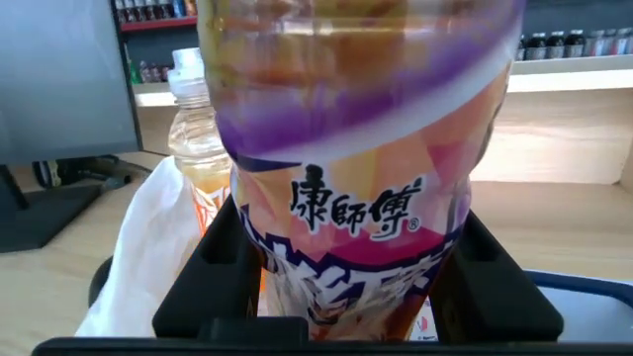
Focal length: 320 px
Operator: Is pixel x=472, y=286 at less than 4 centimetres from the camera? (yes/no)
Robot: No.
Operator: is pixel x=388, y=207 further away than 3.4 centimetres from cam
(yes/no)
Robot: Yes.
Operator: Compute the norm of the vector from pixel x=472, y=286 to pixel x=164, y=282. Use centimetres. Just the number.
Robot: 29.1
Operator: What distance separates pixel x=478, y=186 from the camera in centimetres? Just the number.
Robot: 46.1
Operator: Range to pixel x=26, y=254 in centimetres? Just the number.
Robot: 42.6
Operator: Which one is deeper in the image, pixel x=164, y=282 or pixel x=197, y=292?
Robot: pixel x=164, y=282
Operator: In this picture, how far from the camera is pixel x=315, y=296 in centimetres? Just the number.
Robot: 7.9
